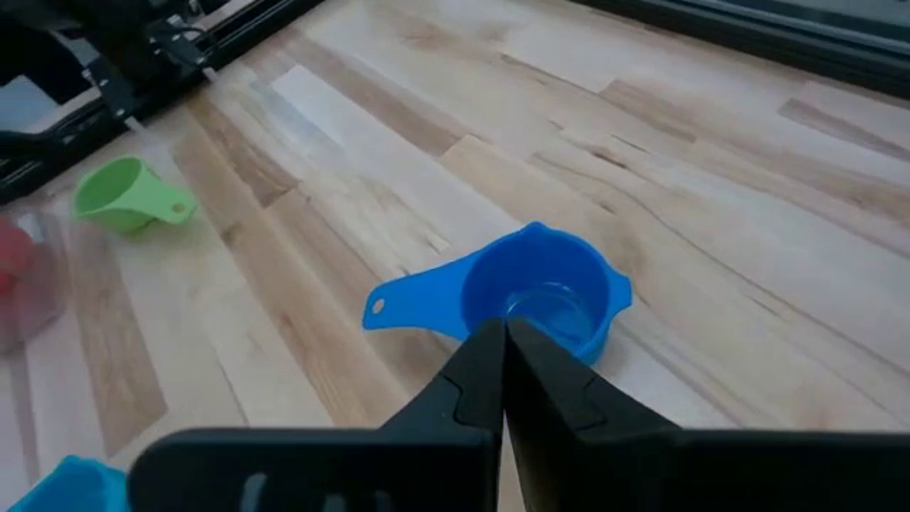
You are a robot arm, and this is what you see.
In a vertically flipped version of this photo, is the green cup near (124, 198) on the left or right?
left
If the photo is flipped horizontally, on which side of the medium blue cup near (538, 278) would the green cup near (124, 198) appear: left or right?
right
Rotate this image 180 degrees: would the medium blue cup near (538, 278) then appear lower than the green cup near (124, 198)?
no
